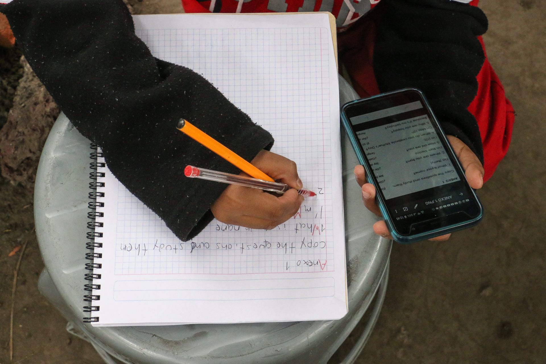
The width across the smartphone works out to eight centimetres.
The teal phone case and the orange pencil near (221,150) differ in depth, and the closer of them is the orange pencil.
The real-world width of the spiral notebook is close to twenty-four centimetres.
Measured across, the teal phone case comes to eight centimetres.
